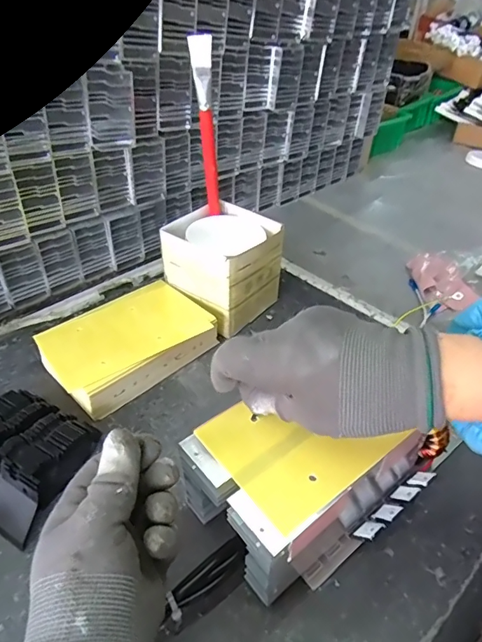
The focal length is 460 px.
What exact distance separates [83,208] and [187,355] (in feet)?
0.835

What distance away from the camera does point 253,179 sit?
794 millimetres

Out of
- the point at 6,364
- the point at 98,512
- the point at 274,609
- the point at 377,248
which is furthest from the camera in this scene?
the point at 377,248

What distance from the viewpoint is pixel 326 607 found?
326 mm

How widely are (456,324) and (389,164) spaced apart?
86.4cm

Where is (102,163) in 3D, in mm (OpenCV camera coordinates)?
(-180, -204, 589)

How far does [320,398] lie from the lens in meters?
0.267

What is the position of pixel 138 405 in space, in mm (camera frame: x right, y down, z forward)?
(-106, 88, 469)

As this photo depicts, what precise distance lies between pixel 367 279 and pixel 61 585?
558 millimetres

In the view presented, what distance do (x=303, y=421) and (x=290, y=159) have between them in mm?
636

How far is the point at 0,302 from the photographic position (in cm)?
58.4

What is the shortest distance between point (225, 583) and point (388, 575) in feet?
0.404

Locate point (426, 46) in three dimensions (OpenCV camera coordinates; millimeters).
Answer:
(651, -962, 1592)

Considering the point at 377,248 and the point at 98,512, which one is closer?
the point at 98,512

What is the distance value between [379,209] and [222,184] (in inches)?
12.59

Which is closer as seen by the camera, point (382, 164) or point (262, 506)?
point (262, 506)

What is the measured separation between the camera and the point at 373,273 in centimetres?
68.3

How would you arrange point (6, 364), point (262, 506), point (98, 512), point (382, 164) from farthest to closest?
point (382, 164) → point (6, 364) → point (262, 506) → point (98, 512)

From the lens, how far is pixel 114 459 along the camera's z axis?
272 mm

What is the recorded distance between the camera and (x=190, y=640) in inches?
12.12

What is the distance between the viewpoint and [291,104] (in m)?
0.738

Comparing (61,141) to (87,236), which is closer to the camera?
(61,141)

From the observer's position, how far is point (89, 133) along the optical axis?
542 millimetres
